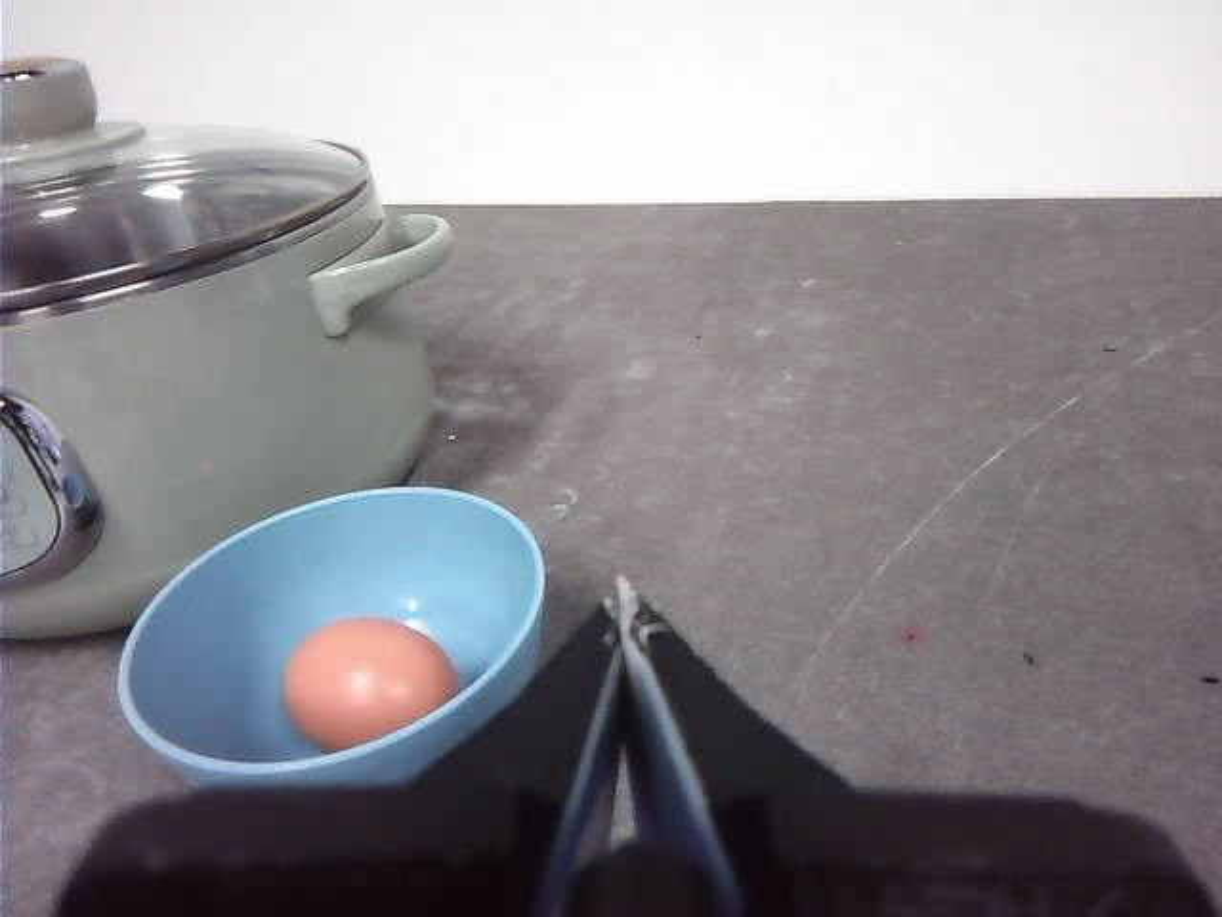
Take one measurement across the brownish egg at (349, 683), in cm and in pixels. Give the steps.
True span ≈ 4.7 cm
Edges: (288, 714), (432, 642)
Span in the image = √((432 − 288)² + (714 − 642)²) = 161 px
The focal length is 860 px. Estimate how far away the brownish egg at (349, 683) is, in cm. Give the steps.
Distance = focal length × true span ÷ span in the image = 860 × 4.7 ÷ 161 = 25.1 cm
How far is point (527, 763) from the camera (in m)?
0.083
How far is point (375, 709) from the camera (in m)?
0.252
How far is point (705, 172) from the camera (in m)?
0.759
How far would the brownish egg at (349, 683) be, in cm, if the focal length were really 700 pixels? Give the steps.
Distance = focal length × true span ÷ span in the image = 700 × 4.7 ÷ 161 = 20.4 cm
